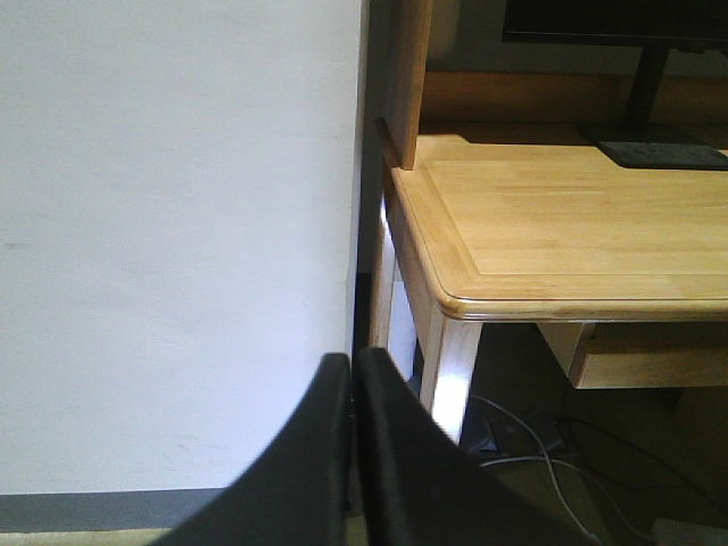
Operator: From this vantage point, how far off is the spot at (497, 468)? I need it in centimetres. Return JSON.
Robot: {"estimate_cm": 123.2}
Operator: Range to the spot at (250, 158)? I need it in centimetres. Return JSON.
Robot: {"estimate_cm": 71.9}
Operator: Report the depth value at the spot at (680, 205). I need it in centimetres. Return JSON.
Robot: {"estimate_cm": 68.1}
